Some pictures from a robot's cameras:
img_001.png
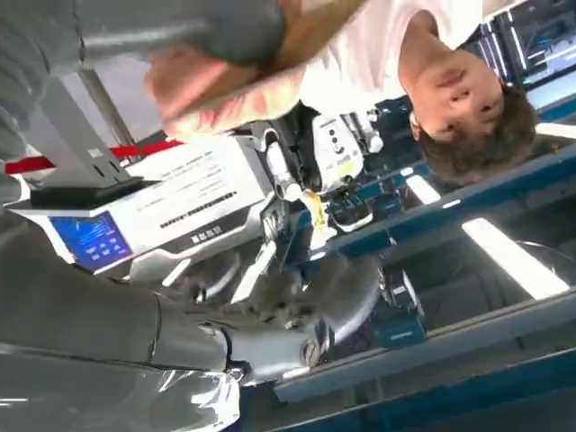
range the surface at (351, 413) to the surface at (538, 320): 4 ft.
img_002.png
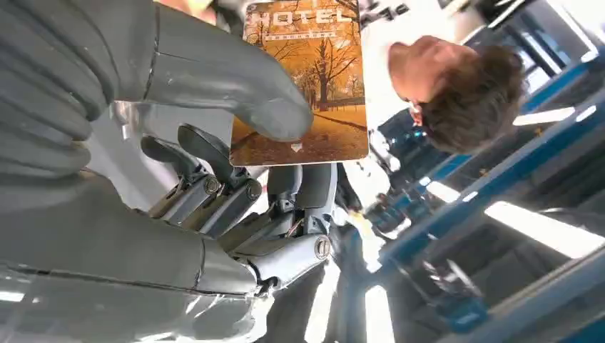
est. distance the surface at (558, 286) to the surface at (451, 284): 2 ft.
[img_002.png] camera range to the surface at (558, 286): 6 ft.
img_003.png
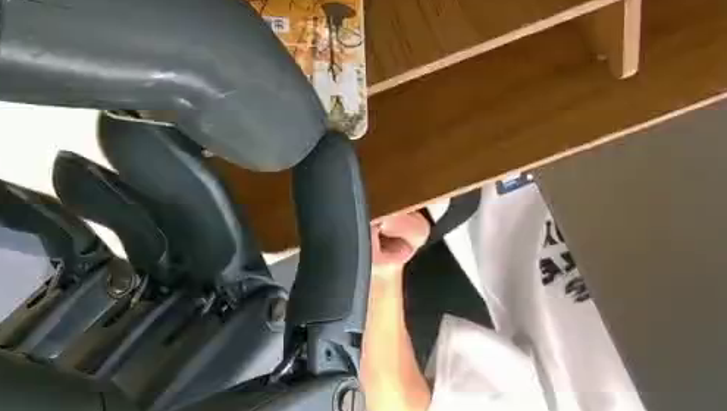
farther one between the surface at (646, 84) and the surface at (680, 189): The surface at (680, 189).
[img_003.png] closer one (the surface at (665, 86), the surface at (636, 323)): The surface at (665, 86).
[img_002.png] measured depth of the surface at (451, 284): 6 ft.
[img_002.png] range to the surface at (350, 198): 7 ft.
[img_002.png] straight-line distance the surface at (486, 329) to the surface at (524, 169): 8 ft.
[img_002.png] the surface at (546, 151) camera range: 12 ft.
